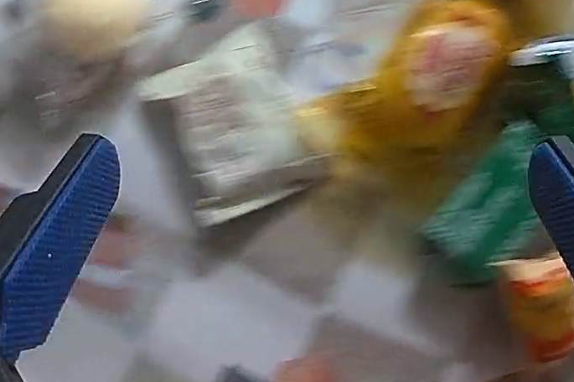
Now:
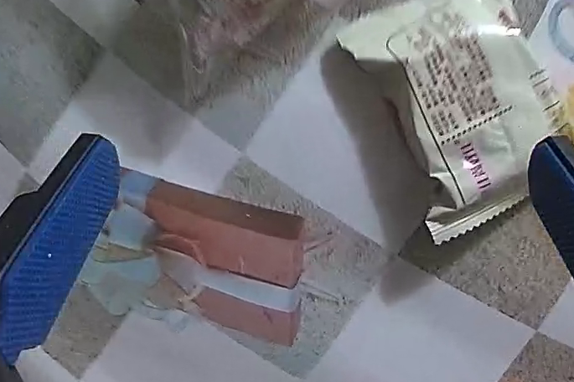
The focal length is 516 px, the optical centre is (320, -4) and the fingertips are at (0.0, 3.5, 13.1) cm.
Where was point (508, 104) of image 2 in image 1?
[256, 121]
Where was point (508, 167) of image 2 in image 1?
[256, 166]
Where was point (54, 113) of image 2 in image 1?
out of view
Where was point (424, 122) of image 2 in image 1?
[190, 138]
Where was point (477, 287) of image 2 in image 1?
[266, 268]
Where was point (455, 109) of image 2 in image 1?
[213, 127]
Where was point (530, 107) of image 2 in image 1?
[277, 122]
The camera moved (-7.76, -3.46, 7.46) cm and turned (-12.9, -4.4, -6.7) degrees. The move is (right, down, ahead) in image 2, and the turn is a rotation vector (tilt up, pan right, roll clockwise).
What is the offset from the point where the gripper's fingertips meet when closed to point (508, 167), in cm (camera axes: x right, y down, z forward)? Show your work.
Match in image 1: (256, 166)
Lens distortion: too large to triangulate
Depth by eye ≈ 15.3 cm
Right of the camera ≈ 6.1 cm
Down from the camera ≈ 5.6 cm
From the fingertips = (right, down, depth) - fingertips = (6.1, 5.6, 15.3) - (0.0, 3.5, 13.1) = (6.1, 2.1, 2.2) cm
Between the fingers? no
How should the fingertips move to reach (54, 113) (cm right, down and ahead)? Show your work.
Match in image 1: out of view, so can't triangulate
Depth by eye ≈ 18.1 cm
Right of the camera ≈ -10.5 cm
Down from the camera ≈ 4.6 cm
From the fingertips = (right, down, depth) - fingertips = (-10.5, 4.6, 18.1) - (0.0, 3.5, 13.1) = (-10.5, 1.1, 5.0) cm
Between the fingers? no
